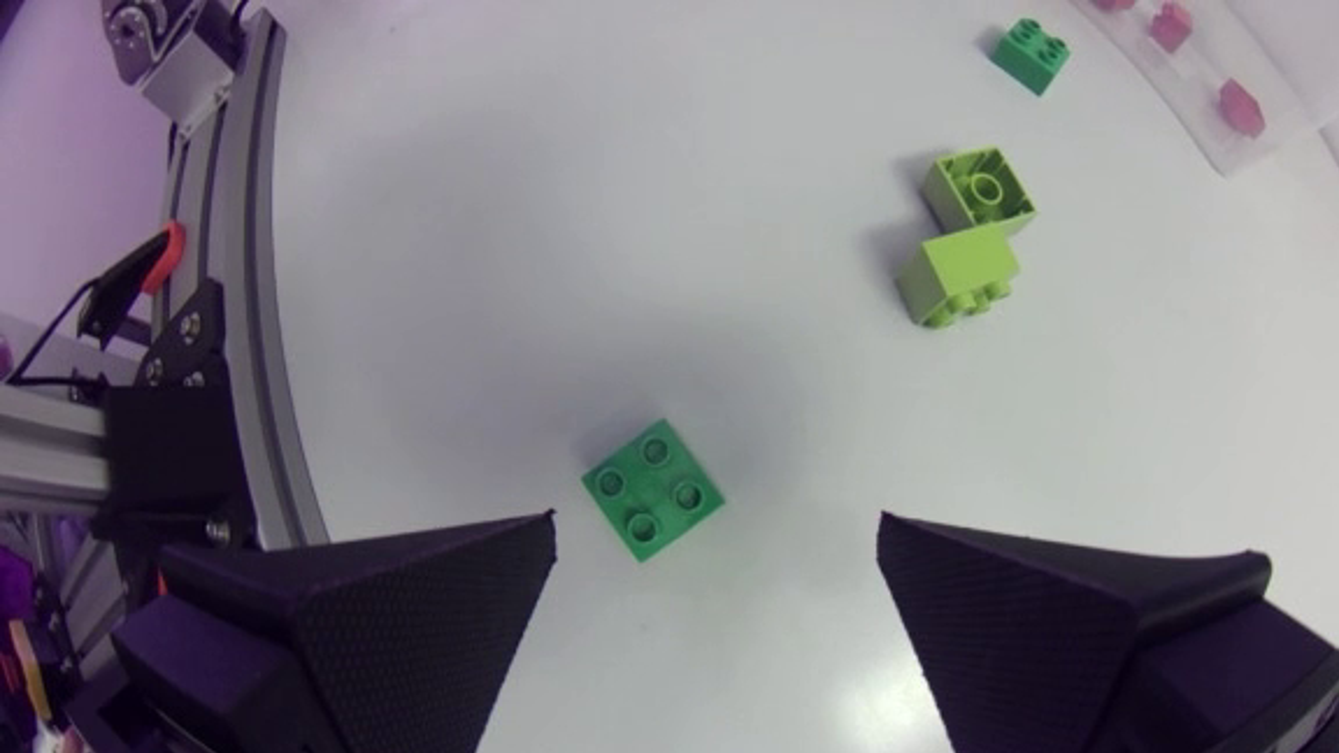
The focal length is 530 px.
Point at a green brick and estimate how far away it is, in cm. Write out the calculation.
Position in the image: (654, 491)
Edge pixels: (622, 450), (684, 534)
Span in pixels = √((684 - 622)² + (534 - 450)²) = 104 px
True span ≈ 3.1 cm
Depth = focal length · true span / span in pixels = 530 · 3.1 / 104 = 15.8 cm
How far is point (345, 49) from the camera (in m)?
0.221
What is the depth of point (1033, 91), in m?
0.201
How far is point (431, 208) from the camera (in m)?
0.193
